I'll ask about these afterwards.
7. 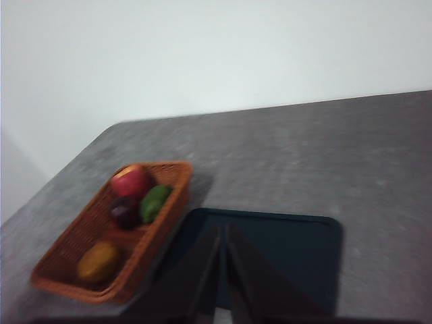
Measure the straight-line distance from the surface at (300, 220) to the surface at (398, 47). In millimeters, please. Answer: I'd say 417 mm.
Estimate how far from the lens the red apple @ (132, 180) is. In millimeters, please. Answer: Close to 593 mm.
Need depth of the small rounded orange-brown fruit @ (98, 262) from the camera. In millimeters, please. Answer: It's roughly 478 mm from the lens.
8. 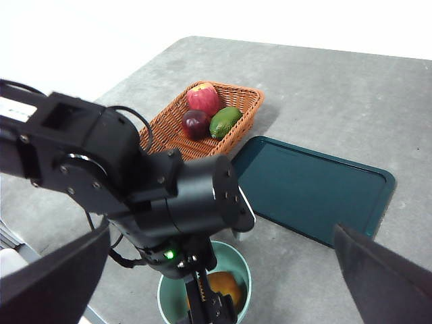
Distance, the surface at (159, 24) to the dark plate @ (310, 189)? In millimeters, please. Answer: Around 900 mm, point to point.
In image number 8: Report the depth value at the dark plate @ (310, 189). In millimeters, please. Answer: It's about 503 mm away.
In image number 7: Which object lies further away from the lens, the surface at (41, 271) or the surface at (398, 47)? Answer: I think the surface at (398, 47).
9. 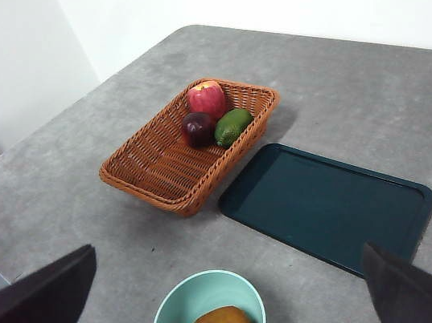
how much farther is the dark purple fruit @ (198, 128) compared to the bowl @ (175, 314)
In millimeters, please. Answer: Roughly 188 mm.
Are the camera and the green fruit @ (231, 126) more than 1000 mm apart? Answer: No.
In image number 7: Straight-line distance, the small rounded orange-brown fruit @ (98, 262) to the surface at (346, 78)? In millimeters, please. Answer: About 620 mm.
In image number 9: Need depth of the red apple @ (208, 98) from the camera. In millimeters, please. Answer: I'd estimate 643 mm.
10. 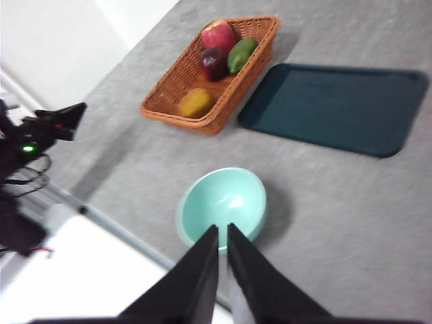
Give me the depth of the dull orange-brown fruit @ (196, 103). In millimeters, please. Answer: 556 mm or so.
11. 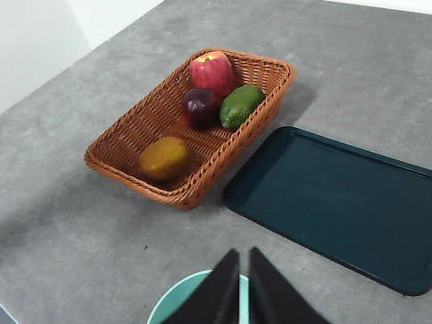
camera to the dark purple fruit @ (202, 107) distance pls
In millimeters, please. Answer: It's about 585 mm away.
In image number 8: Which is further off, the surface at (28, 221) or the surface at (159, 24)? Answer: It would be the surface at (159, 24).
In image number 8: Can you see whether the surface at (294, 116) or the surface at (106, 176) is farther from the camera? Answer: The surface at (294, 116) is deeper.
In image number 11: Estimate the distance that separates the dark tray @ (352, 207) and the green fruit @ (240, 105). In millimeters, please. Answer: Approximately 208 mm.
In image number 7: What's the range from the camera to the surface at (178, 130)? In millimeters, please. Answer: I'd say 855 mm.
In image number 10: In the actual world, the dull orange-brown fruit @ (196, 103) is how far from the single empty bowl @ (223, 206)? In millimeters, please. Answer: Looks like 209 mm.
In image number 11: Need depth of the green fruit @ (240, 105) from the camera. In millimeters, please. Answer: I'd estimate 570 mm.
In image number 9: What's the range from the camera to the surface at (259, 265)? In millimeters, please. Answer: Maybe 468 mm.
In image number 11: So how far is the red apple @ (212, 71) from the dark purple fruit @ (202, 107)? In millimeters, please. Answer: It comes to 70 mm.
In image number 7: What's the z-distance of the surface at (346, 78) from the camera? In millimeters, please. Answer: About 687 mm.
